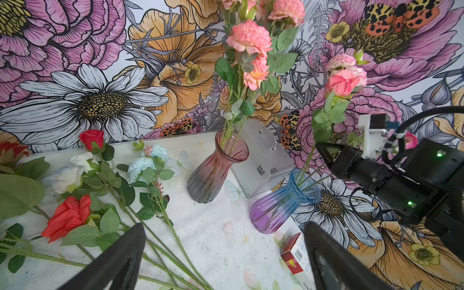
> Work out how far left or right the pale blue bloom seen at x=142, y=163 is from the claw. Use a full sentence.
To be in line with the pale blue bloom seen at x=142, y=163, the fingertips should slide 22.6 cm left.
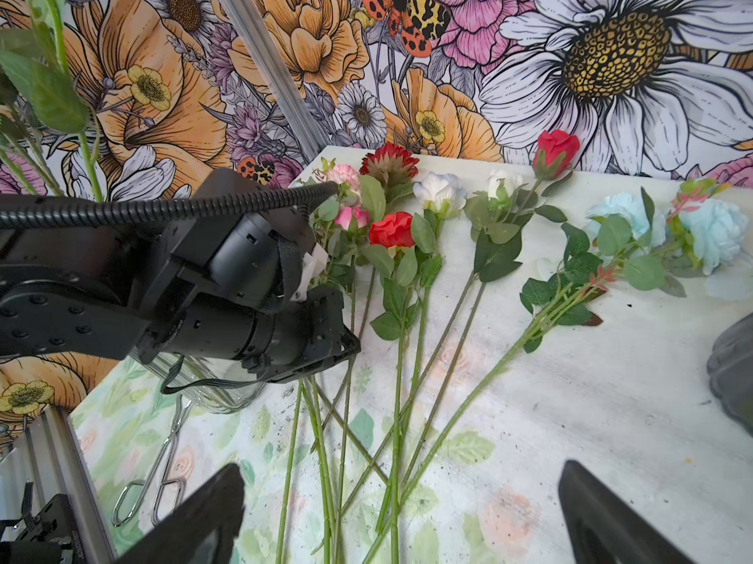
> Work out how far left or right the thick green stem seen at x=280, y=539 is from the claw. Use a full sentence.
To be in line with the thick green stem seen at x=280, y=539, the fingertips should slide 12.0 cm left.
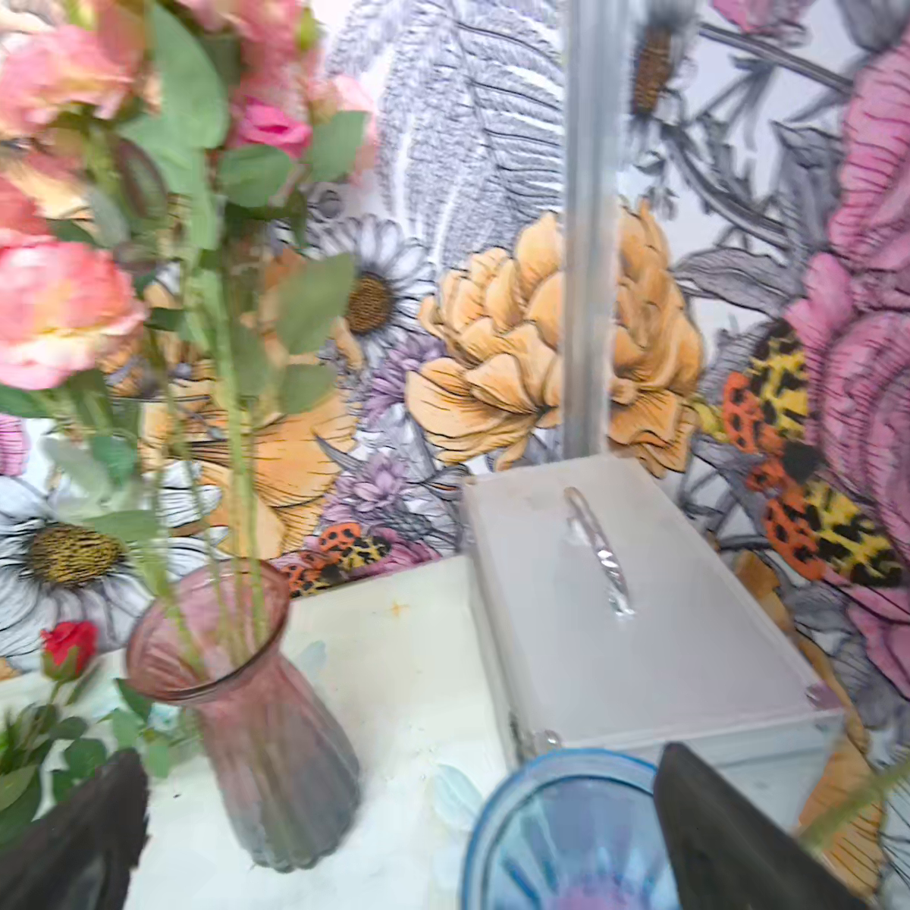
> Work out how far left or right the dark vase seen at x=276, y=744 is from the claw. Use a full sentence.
To be in line with the dark vase seen at x=276, y=744, the fingertips should slide 8.0 cm left.
